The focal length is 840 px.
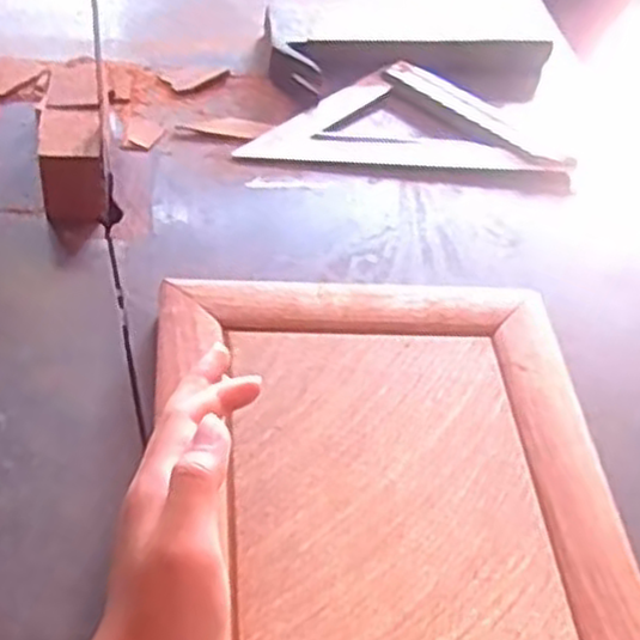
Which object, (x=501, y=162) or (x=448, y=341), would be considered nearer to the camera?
(x=448, y=341)

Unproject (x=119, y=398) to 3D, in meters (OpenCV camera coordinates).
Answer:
(-0.118, 0.046, 0.484)

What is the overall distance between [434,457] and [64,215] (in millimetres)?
303

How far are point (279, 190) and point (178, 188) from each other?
0.075m

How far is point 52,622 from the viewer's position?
394 mm

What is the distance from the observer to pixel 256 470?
1.426ft

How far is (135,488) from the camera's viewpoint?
1.117 feet

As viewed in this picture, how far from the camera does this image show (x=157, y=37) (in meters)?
0.764

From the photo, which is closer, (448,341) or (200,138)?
(448,341)

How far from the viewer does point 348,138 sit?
69.1cm

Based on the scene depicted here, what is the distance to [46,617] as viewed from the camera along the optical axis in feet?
1.292

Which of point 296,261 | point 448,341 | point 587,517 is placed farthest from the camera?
point 296,261

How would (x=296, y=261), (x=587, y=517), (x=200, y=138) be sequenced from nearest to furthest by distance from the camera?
(x=587, y=517)
(x=296, y=261)
(x=200, y=138)

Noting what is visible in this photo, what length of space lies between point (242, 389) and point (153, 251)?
216mm

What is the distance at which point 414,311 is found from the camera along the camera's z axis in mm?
528

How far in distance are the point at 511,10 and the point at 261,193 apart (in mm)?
387

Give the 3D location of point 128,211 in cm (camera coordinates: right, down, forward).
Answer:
(-13.9, -7.9, 60.0)

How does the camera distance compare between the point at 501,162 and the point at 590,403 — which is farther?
the point at 501,162

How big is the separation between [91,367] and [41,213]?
148 mm

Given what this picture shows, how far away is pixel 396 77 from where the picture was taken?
73.6cm

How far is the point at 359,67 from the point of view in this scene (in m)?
0.733

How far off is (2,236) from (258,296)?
0.194 metres

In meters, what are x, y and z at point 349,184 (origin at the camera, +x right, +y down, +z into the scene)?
(0.021, -0.101, 0.651)
